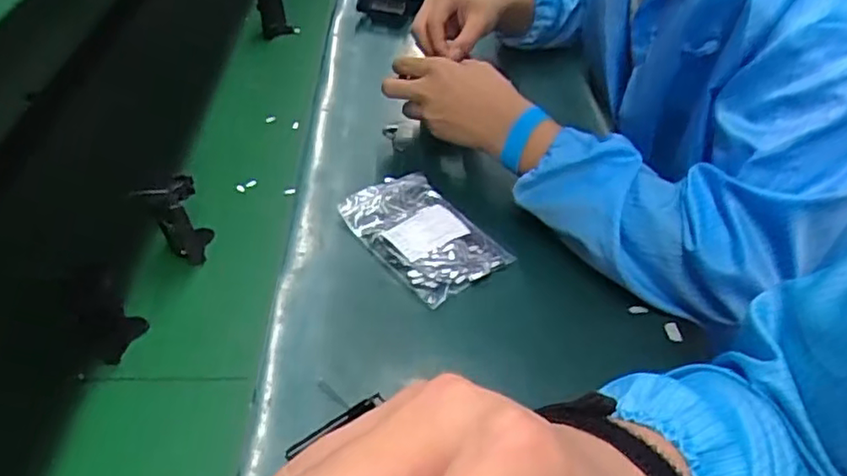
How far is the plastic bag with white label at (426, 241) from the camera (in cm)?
59.8
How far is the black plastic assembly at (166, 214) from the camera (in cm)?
58.1
